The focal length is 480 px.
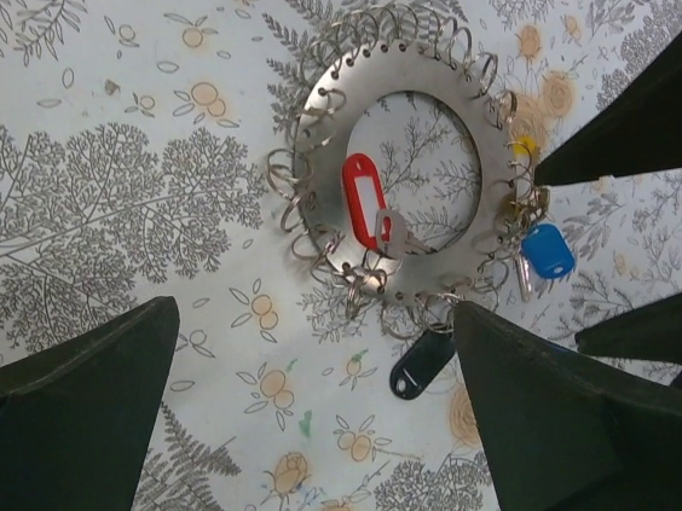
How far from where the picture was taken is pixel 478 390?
0.129m

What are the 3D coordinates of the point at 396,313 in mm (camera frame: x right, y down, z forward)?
(29, 30, 250)

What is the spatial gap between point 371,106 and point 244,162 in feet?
0.249

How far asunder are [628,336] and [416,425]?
0.131 meters

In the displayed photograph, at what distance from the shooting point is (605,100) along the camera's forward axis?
336 mm

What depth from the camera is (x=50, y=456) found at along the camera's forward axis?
79 mm

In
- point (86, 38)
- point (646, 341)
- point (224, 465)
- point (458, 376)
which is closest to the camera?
point (646, 341)

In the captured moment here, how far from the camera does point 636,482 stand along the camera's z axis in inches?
2.62

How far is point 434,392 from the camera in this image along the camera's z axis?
0.263 metres

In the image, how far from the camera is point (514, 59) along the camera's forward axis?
0.293m

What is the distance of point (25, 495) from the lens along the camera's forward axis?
7.2 centimetres

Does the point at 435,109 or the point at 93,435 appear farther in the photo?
the point at 435,109

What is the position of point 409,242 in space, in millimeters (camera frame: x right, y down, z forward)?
(35, -7, 248)

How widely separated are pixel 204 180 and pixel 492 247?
0.547ft

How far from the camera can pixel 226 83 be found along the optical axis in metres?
0.206

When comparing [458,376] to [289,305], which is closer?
[289,305]

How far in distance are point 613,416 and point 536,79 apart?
0.918ft

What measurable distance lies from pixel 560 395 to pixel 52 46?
0.662 ft

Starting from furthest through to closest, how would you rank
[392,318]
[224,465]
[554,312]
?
1. [554,312]
2. [392,318]
3. [224,465]

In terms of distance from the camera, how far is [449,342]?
0.863 feet

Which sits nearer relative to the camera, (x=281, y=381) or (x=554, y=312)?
(x=281, y=381)

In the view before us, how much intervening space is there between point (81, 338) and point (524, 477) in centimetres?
10.1

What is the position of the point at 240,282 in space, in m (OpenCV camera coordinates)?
(-0.045, 0.012, 0.209)
